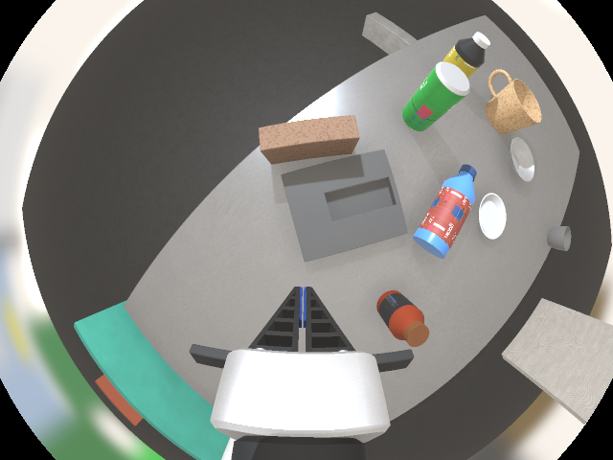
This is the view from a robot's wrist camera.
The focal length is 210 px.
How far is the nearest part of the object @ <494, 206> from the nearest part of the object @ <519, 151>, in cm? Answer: 7.4
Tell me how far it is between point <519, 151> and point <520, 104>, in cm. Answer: 13.5
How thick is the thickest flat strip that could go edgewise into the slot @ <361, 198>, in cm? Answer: 4.2
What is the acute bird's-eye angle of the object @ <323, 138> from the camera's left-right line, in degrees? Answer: 7
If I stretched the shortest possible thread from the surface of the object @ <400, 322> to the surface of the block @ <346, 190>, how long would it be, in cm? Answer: 8.5
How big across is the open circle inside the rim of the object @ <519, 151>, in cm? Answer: 9.4
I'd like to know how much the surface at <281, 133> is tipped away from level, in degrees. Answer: 0
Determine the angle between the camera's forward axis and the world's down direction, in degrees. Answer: 4
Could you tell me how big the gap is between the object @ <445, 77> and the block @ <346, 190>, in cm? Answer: 7.4
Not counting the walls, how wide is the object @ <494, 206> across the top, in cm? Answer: 7.9
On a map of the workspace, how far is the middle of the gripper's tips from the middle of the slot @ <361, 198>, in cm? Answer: 10.6
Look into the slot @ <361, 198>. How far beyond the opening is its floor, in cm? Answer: 1.4
